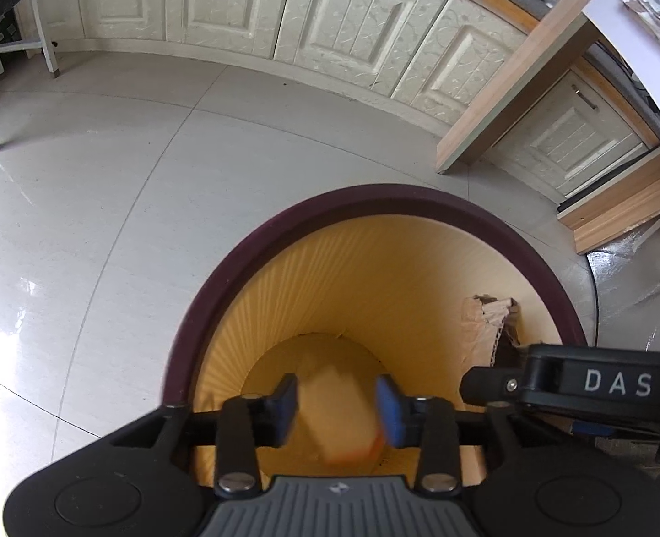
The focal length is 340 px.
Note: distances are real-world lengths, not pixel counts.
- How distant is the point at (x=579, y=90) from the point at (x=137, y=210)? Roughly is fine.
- approximately 43 inches
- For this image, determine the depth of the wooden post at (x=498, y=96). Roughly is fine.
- approximately 25 inches
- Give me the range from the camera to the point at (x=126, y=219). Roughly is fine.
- approximately 25 inches
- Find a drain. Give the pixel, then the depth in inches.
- not visible
